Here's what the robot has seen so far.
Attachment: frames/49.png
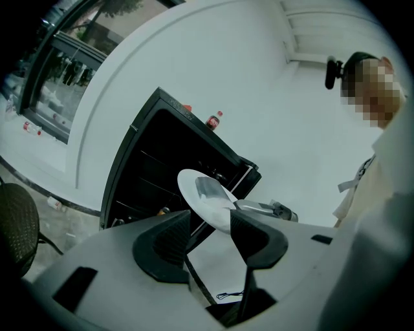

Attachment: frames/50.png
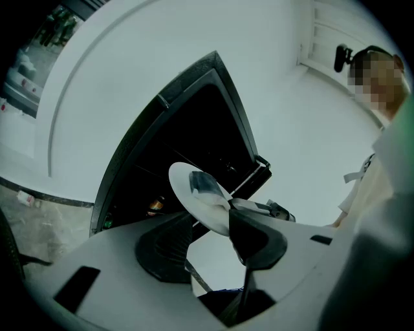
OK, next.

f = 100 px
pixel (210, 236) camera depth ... 64.7 centimetres.
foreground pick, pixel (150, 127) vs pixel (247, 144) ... Pixel (150, 127).
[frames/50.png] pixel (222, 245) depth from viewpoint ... 59.6 centimetres.
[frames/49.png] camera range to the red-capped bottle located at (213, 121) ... 45.4 centimetres.
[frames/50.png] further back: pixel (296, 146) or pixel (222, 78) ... Pixel (296, 146).
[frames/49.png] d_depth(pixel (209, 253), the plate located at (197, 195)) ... 44.8 centimetres.
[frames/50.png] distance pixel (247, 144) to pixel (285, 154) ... 51.1 centimetres.
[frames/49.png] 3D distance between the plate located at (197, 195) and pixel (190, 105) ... 45.9 centimetres.
